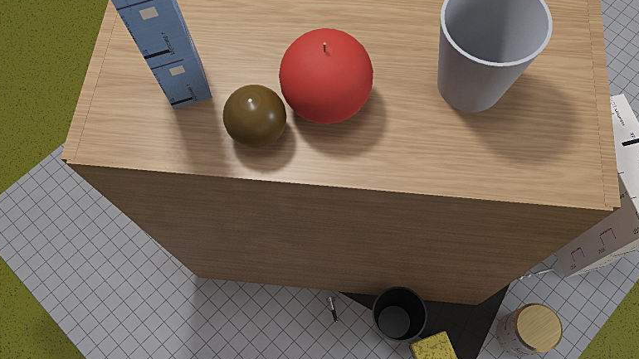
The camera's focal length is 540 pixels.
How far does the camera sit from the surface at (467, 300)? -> Estimated at 91.9 cm.
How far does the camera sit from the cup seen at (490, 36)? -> Estimated at 50.5 cm.
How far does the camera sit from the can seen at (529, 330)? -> Estimated at 82.5 cm.
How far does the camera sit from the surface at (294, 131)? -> Estimated at 51.5 cm.
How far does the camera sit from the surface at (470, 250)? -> Estimated at 63.8 cm.
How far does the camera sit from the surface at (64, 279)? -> Estimated at 99.3 cm.
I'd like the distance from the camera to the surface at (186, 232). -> About 69.9 cm from the camera.
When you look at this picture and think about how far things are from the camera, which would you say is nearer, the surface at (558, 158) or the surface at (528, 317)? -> The surface at (558, 158) is the nearer one.
